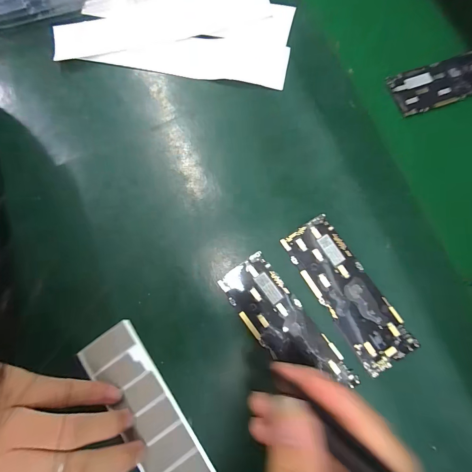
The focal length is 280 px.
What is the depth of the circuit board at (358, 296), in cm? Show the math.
Edges: (302, 226), (395, 361)
Actual size ~ 13.0 cm
Size in the image = sqrt((395 - 302)**2 + (361 - 226)**2) = 164 px
Distance from the camera = focal length * actual size / size in the image = 280 * 13.0 / 164 = 22.2 cm
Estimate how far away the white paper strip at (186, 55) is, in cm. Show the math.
Edges: (53, 34), (287, 66)
Actual size ~ 23.4 cm
Size in the image = sqrt((287 - 53)**2 + (66 - 34)**2) = 236 px
Distance from the camera = focal length * actual size / size in the image = 280 * 23.4 / 236 = 27.8 cm
